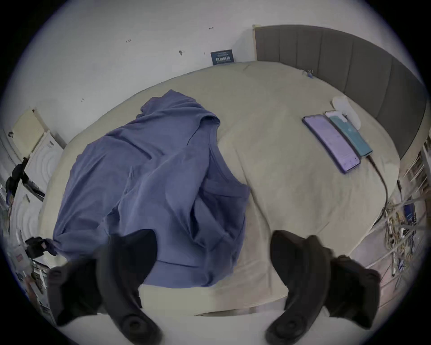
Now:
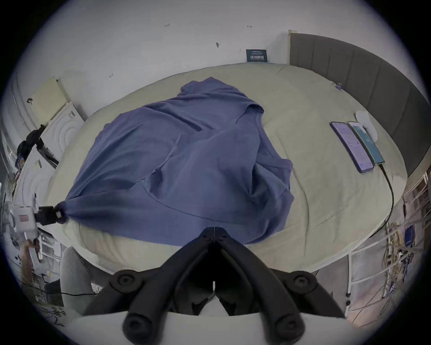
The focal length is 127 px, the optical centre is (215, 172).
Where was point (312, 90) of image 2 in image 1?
[280, 84]
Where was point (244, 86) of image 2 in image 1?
[204, 94]
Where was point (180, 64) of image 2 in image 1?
[147, 78]
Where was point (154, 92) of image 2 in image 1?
[120, 114]
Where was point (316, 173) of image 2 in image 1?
[284, 190]
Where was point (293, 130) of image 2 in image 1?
[254, 139]
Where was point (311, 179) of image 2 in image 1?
[276, 199]
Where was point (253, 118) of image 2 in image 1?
[207, 134]
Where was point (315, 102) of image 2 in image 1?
[283, 97]
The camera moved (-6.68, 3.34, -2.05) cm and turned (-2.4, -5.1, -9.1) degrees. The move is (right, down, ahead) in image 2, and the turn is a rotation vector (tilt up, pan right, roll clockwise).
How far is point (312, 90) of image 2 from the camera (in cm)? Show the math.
In image 1: (280, 84)
Lens distortion: too large to triangulate
Estimated depth: about 32.1 cm
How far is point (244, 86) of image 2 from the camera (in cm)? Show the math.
In image 1: (204, 94)
Lens distortion: too large to triangulate
Estimated depth: about 38.6 cm
